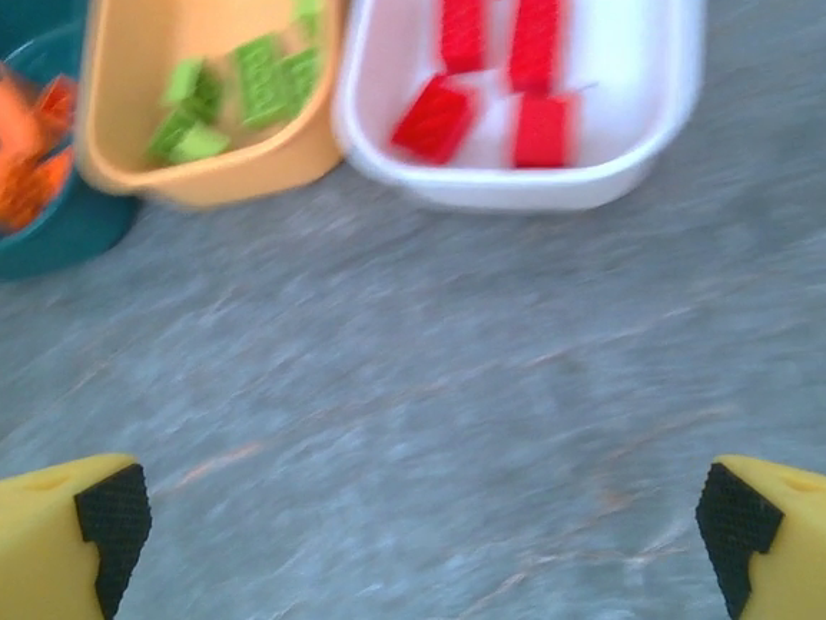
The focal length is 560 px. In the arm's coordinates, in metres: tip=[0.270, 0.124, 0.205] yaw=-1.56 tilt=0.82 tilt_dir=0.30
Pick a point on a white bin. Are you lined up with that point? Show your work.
White bin: at (616, 178)
Spot straight below the gripper: (542, 465)
Gap right in the picture ~ 0.045 m
Gap up in the picture ~ 0.119 m
Picture right, in the arm's axes = (cos(yaw), sin(yaw)) = (cos(-1.56), sin(-1.56)) = (0.011, -1.000)
Picture up, in the arm's axes = (-sin(yaw), cos(yaw)) = (1.000, 0.011)
Move = gap right * picture right + gap up * picture up = 0.045 * (0.011, -1.000) + 0.119 * (1.000, 0.011) = (0.119, -0.044) m
Target = tip + move = (0.270, 0.124) + (0.119, -0.044) = (0.389, 0.080) m
Length of the move = sqrt(0.119**2 + (-0.044)**2) = 0.127 m
Lined up (within 0.02 m)? 0.127 >= 0.02, so no
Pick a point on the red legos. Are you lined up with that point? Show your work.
Red legos: at (530, 40)
Spot straight below the gripper: (542, 465)
Gap right in the picture ~ 0.011 m, ignoring height (the point only appears left of the landing spot because of the viewpoint)
Gap up in the picture ~ 0.226 m
Picture right, in the arm's axes = (cos(yaw), sin(yaw)) = (cos(-1.56), sin(-1.56)) = (0.011, -1.000)
Picture up, in the arm's axes = (-sin(yaw), cos(yaw)) = (1.000, 0.011)
Move = gap right * picture right + gap up * picture up = 0.011 * (0.011, -1.000) + 0.226 * (1.000, 0.011) = (0.226, -0.009) m
Target = tip + move = (0.270, 0.124) + (0.226, -0.009) = (0.496, 0.115) m
Length of the move = sqrt(0.226**2 + (-0.009)**2) = 0.226 m
Lined up (within 0.02 m)? 0.226 >= 0.02, so no
